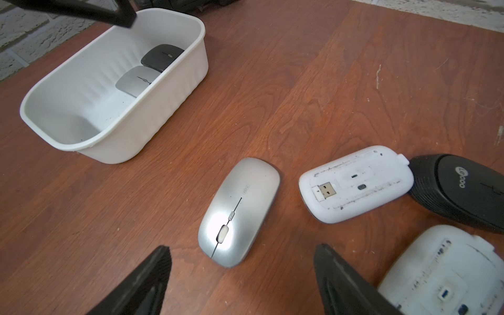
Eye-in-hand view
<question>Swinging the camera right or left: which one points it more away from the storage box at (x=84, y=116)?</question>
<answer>right</answer>
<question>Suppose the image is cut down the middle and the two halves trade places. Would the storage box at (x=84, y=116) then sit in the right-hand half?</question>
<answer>yes</answer>
